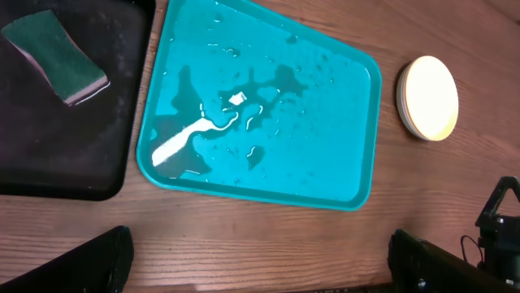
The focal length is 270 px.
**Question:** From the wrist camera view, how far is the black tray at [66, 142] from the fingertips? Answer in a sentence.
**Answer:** It measures 0.324 meters.

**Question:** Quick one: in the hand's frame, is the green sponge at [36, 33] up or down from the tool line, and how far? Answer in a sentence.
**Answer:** Shift 0.057 meters up.

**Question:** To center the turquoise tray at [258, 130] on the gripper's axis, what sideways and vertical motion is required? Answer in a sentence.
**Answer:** Shift 0.004 meters left and 0.090 meters down.

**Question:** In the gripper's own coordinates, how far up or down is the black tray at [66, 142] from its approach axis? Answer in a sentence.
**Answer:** Go 0.062 meters down.

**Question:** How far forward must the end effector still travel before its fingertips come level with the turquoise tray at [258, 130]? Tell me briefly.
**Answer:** 0.321 meters more.

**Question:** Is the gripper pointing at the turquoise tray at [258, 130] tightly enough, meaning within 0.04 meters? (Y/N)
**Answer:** N

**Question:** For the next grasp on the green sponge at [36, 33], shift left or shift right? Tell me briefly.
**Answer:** Left!

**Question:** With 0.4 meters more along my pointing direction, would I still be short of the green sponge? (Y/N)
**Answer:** N

